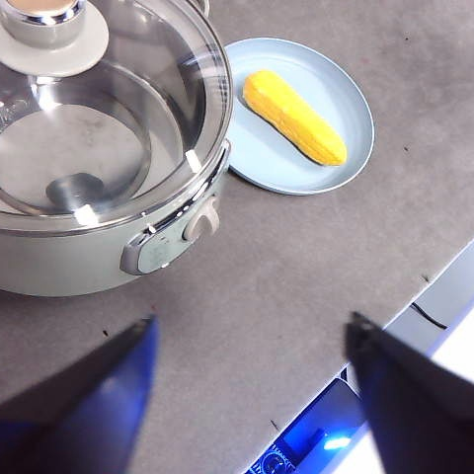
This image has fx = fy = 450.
> distance from camera to the plate in cm?
46.9
> If you measured the corn with a tape, what would you get along its longest side in cm?
13.4
> Is the corn more than 2.7 cm wide, edge to edge? True or false?
true
> How far from the camera would you say the corn is in cm?
46.2
